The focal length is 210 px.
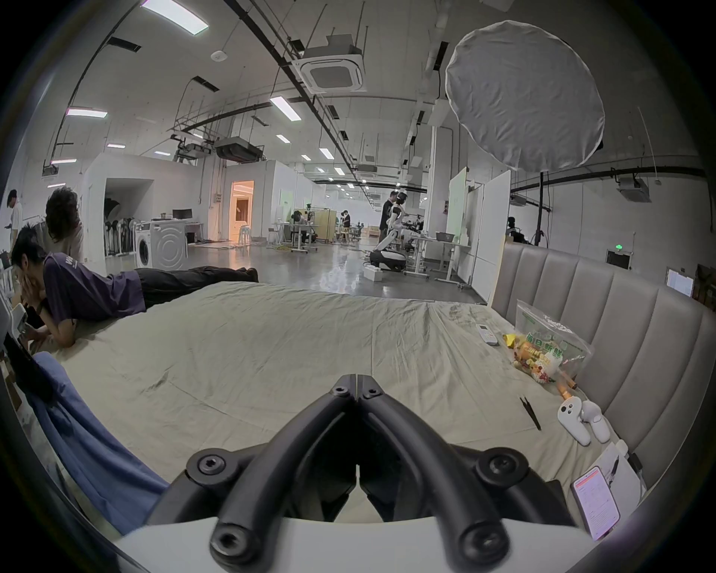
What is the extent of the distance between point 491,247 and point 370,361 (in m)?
2.787

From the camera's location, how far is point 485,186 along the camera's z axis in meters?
2.731

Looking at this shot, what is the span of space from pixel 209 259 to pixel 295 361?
483.7 centimetres

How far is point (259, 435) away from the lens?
0.880ft

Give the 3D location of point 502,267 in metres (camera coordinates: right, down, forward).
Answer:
(0.706, -0.094, 0.878)

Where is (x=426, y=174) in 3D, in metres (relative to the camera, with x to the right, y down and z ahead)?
(2.342, -3.895, 6.416)

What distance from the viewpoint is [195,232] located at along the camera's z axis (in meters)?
5.716

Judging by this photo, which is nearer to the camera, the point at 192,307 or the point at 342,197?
the point at 192,307

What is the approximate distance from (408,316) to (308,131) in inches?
304.57

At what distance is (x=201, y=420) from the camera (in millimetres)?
257

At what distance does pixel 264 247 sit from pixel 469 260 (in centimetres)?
545.9

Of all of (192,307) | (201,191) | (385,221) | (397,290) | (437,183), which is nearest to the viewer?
(192,307)

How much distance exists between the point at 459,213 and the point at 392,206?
1303 millimetres

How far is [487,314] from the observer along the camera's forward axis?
858 millimetres

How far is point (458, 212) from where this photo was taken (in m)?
3.580

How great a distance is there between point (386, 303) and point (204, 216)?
25.370ft

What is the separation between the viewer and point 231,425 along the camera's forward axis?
0.883 ft

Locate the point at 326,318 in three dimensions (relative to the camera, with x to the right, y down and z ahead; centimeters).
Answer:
(-11.1, 11.0, 73.8)

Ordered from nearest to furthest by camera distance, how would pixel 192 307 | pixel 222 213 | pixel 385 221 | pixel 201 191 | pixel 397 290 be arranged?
pixel 192 307 → pixel 397 290 → pixel 385 221 → pixel 201 191 → pixel 222 213

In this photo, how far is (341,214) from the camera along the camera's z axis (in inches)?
272.53

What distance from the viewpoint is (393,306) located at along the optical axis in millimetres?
914

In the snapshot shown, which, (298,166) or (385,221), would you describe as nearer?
(385,221)

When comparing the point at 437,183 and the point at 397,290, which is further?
the point at 437,183
